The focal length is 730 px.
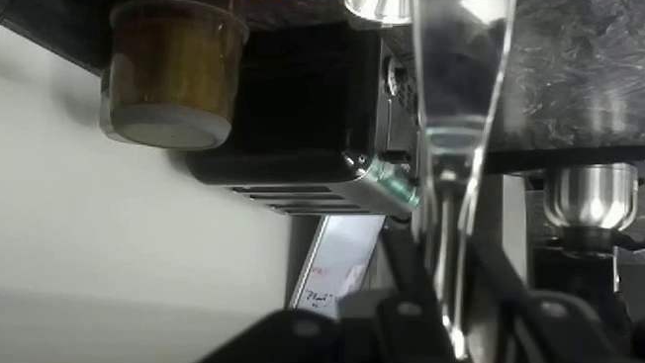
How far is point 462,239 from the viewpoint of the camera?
0.156m

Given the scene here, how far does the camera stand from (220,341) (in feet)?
3.170

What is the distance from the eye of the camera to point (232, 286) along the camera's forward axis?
3.273 ft

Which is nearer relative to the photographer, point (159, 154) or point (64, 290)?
point (64, 290)

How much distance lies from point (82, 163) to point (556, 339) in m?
0.684

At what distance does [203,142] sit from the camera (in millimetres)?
598

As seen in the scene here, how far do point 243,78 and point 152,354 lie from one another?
33.8 cm

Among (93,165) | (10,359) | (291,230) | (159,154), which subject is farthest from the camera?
(291,230)

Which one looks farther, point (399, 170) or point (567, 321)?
point (399, 170)

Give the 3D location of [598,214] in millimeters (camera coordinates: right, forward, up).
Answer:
(489, 1297, -58)

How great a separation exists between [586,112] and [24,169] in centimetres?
81.4

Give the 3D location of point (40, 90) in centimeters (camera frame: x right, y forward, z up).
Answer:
(-26.9, 68.8, 8.7)

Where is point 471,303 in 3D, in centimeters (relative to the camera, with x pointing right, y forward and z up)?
(3.2, 15.7, -2.6)

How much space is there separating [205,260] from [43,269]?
0.278 metres

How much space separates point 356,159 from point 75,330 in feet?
1.114

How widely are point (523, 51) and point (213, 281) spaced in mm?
489

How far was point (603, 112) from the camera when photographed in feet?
3.640

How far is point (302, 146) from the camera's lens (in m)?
0.811

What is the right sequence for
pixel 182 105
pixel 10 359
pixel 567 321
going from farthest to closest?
pixel 10 359, pixel 182 105, pixel 567 321

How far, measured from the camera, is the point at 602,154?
50.48 inches

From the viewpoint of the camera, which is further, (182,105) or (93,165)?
(93,165)

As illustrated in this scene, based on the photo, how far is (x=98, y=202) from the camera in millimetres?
758

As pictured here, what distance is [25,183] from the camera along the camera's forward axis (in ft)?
2.191
